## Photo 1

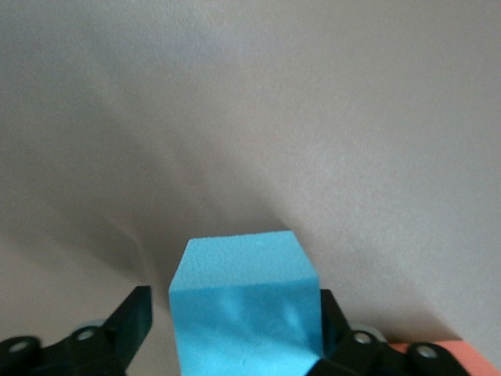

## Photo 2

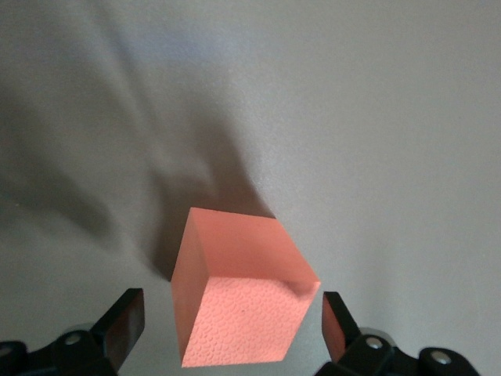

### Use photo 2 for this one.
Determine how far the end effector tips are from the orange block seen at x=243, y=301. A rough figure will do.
~3 cm

